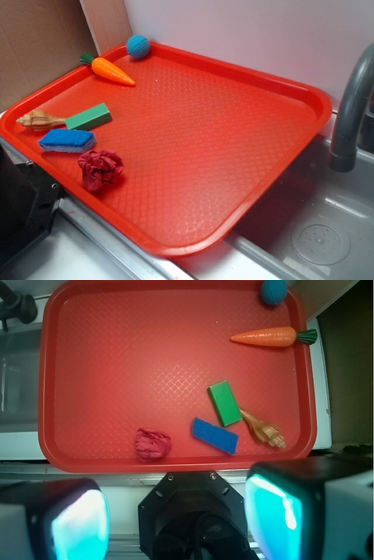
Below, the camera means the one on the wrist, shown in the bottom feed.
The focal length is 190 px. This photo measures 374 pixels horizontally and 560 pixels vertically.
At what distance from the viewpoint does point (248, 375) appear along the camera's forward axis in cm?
29.9

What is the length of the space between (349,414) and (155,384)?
0.978 feet

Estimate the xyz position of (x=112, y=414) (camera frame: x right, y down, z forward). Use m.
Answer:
(-0.099, -0.013, 0.292)

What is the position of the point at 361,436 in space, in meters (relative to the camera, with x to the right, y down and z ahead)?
(0.262, 0.020, 0.250)

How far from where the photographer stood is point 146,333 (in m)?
0.301

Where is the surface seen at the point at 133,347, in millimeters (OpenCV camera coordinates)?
(-70, -118, 299)

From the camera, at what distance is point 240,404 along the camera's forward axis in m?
0.296

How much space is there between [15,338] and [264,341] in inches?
16.16

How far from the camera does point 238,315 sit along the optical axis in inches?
11.99

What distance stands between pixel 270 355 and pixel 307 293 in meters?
0.116

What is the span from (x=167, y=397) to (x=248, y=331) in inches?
6.70

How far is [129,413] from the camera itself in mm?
293

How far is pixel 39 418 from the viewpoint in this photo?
0.277 metres

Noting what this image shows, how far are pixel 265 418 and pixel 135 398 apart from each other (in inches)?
7.98

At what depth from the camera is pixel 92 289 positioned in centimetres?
30.0

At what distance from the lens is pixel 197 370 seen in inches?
11.72

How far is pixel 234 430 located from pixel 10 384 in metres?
0.371

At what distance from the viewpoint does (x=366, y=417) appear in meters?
0.240
